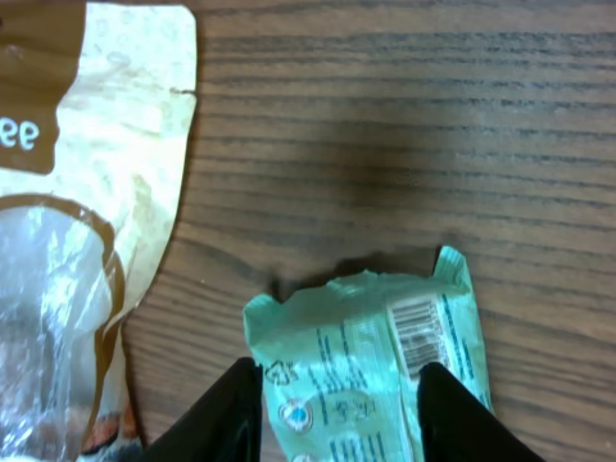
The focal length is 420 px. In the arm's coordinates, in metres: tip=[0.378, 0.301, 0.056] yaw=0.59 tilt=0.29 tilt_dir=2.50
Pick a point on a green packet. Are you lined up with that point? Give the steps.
Green packet: pixel (344, 342)
Where the gripper would land: (359, 337)
Error right in the picture ≈ -0.004 m
Error up in the picture ≈ -0.001 m
Picture right, in the arm's axes = (cos(yaw), sin(yaw)) = (cos(0.59), sin(0.59)) = (0.831, 0.556)
Picture up, in the arm's axes = (-sin(yaw), cos(yaw)) = (-0.556, 0.831)
Move = error right × picture right + error up × picture up = -0.004 × (0.831, 0.556) + (-0.001) × (-0.556, 0.831) = (-0.003, -0.003) m
Goal = tip + move = (0.378, 0.301) + (-0.003, -0.003) = (0.375, 0.298) m
Distance to move = √((-0.003)² + (-0.003)²) = 0.004 m
Lined up (within 0.02 m)? 0.004 < 0.02, so yes
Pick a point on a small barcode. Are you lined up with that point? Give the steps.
Small barcode: pixel (415, 318)
Where the gripper would land: (359, 337)
Error right in the picture ≈ 0.016 m
Error up in the picture ≈ 0.005 m
Picture right, in the arm's axes = (cos(yaw), sin(yaw)) = (cos(0.59), sin(0.59)) = (0.831, 0.556)
Picture up, in the arm's axes = (-sin(yaw), cos(yaw)) = (-0.556, 0.831)
Move = error right × picture right + error up × picture up = 0.016 × (0.831, 0.556) + 0.005 × (-0.556, 0.831) = (0.011, 0.013) m
Goal = tip + move = (0.378, 0.301) + (0.011, 0.013) = (0.389, 0.314) m
Distance to move = √(0.011² + 0.013²) = 0.017 m
Lined up (within 0.02 m)? 0.017 < 0.02, so yes
